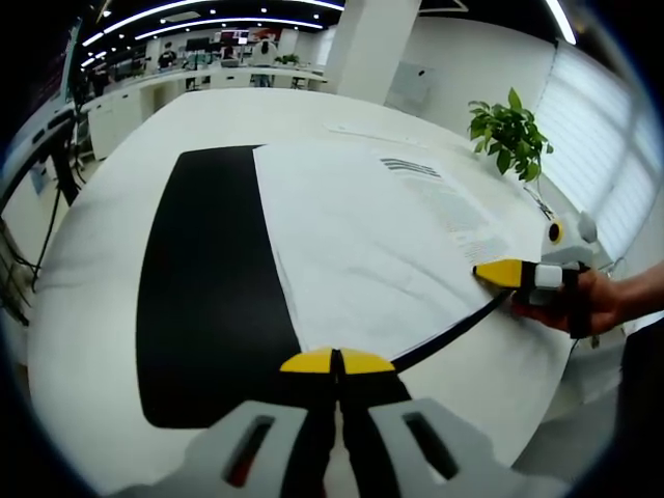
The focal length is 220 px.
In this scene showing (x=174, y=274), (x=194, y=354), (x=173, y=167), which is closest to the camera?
(x=194, y=354)

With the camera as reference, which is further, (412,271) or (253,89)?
(253,89)

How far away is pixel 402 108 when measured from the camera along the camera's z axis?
2.814m

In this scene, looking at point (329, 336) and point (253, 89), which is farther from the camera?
point (253, 89)

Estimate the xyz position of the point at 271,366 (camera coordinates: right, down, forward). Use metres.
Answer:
(-0.036, 0.068, 0.109)

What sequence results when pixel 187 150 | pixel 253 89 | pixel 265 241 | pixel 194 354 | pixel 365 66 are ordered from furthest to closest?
pixel 365 66
pixel 253 89
pixel 187 150
pixel 265 241
pixel 194 354

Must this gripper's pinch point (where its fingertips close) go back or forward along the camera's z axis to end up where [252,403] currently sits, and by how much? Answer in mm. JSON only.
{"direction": "back", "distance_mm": 61}

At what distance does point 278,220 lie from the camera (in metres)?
0.187

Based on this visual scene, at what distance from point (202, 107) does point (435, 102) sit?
303.5 centimetres

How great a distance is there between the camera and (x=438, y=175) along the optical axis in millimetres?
358

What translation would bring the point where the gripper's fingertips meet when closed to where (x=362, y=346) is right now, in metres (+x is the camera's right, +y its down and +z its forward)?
(0.014, 0.003, 0.012)

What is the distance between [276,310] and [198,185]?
16.8 cm

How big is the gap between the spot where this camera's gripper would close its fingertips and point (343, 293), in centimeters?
4.5

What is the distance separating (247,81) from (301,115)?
1.818 m

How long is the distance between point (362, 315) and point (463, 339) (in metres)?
0.095

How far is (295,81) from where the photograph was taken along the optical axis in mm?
3918

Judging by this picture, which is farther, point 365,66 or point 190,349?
point 365,66

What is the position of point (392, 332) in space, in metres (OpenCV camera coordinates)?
(0.039, 0.057, 0.137)

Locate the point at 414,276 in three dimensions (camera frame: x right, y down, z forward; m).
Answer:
(0.067, 0.023, 0.175)

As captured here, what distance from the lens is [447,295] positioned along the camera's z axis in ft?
0.552

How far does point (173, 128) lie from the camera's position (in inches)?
11.75

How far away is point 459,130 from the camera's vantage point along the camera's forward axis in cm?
211.3

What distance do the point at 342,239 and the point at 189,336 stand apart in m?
0.141

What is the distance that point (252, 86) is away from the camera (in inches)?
129.00

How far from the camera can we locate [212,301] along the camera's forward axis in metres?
0.125

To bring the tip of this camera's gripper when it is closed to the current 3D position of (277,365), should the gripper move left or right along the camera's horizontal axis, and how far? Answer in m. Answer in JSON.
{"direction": "left", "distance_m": 0.037}

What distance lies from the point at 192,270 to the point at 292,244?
8.1 centimetres
